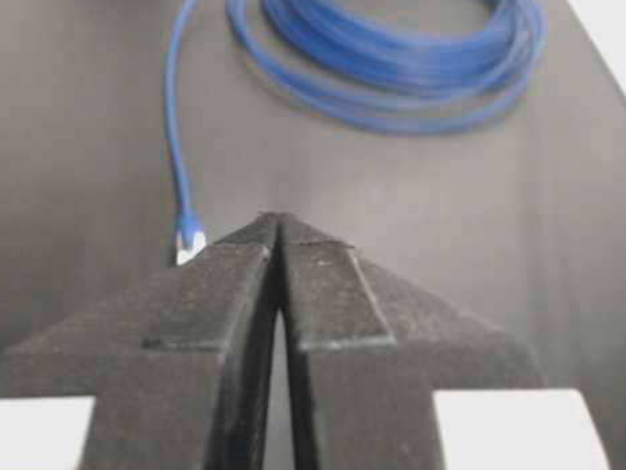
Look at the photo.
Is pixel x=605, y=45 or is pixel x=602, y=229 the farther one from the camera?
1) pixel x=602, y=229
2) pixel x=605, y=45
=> 2
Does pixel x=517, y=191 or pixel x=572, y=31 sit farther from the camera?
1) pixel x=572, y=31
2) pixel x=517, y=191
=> 1
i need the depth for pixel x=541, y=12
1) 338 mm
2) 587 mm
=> 2
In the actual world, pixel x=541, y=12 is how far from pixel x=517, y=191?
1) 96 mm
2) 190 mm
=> 2
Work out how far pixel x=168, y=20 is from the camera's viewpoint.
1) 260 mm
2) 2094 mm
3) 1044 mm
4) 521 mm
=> 4
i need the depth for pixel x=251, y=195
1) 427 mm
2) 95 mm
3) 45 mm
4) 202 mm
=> 1
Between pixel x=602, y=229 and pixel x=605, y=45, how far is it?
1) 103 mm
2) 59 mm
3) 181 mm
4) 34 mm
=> 3
